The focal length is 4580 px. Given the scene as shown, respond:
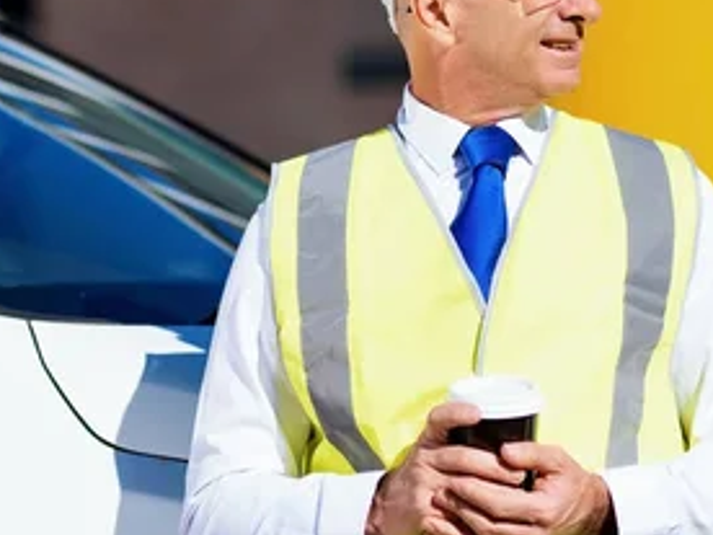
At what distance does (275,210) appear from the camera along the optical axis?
4598mm

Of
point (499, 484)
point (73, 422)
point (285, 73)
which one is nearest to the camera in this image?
point (499, 484)

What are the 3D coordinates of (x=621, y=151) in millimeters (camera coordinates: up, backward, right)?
(118, -4656, 268)

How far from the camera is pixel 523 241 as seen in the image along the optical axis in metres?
4.46

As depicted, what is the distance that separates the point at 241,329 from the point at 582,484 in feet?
1.65

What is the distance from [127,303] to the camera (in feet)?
18.4

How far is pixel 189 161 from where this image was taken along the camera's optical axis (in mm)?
6828

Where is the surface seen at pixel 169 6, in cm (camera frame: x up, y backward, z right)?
(116, -2036, -83)

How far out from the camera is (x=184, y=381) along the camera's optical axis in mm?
5104

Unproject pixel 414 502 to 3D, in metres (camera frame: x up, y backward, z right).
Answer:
(-0.22, -4.19, 0.05)

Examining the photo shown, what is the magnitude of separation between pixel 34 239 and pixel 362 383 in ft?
5.42

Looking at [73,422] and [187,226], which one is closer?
[73,422]

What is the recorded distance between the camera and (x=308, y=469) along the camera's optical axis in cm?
464

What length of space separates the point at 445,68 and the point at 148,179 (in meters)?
1.83

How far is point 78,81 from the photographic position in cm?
711

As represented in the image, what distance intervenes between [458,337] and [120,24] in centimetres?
1618

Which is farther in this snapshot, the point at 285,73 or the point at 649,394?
the point at 285,73

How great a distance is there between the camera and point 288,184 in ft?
15.2

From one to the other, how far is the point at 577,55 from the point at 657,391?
0.37 meters

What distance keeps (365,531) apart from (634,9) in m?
7.20

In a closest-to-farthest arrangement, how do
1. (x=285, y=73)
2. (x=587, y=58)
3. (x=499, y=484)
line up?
(x=499, y=484), (x=587, y=58), (x=285, y=73)

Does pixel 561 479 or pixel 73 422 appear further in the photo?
pixel 73 422

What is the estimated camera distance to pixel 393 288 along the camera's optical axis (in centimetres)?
444
